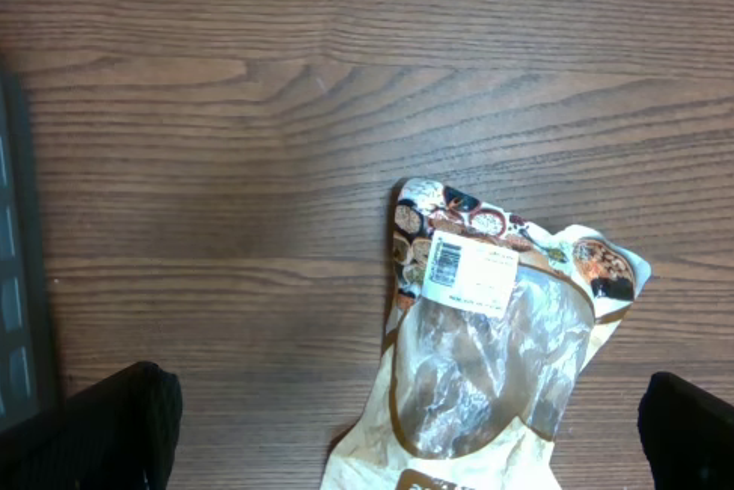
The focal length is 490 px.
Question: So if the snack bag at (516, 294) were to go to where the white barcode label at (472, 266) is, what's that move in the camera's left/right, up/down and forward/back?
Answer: left: 2.4 cm; up: 1.6 cm; back: 0.1 cm

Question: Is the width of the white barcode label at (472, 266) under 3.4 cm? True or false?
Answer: false

